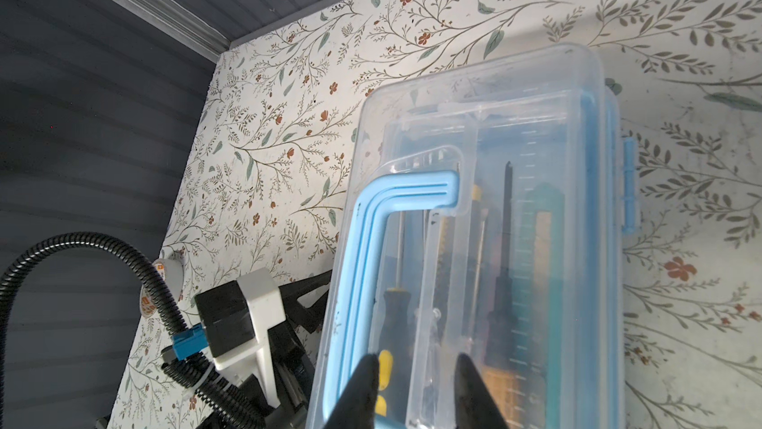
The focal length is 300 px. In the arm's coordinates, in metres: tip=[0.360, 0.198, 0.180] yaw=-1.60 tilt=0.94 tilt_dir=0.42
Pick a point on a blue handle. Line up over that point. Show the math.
Blue handle: pixel (360, 271)
Going straight down, the gripper lands at: (524, 338)
Error right in the image: about -0.045 m
Error up in the image: about 0.035 m
Image right, in the arm's axes = (cos(yaw), sin(yaw)) = (cos(-1.60), sin(-1.60)) = (-0.029, -1.000)
Image up, in the arm's axes = (-sin(yaw), cos(yaw)) = (1.000, -0.029)
Move = error right * image right + error up * image up = -0.045 * (-0.029, -1.000) + 0.035 * (1.000, -0.029) = (0.036, 0.044) m
New position = tip + move = (0.360, 0.198) + (0.036, 0.044) = (0.396, 0.242) m
Distance to move = sqrt(0.036^2 + 0.044^2) = 0.057 m
Lined up already (within 0.02 m)? 0.057 >= 0.02, so no
